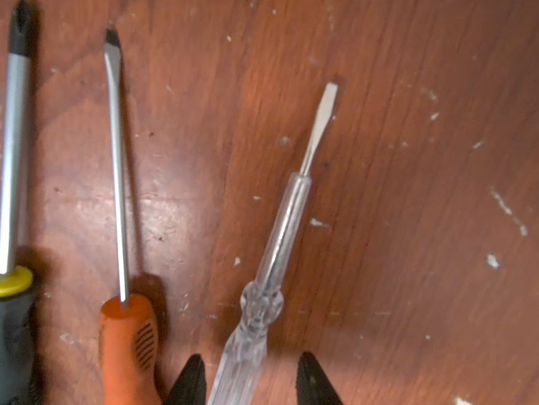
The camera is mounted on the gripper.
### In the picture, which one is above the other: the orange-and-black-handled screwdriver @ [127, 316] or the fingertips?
The orange-and-black-handled screwdriver @ [127, 316].

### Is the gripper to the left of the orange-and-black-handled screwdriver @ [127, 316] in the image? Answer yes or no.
no

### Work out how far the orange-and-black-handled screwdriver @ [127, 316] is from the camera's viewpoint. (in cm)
About 9.2 centimetres.

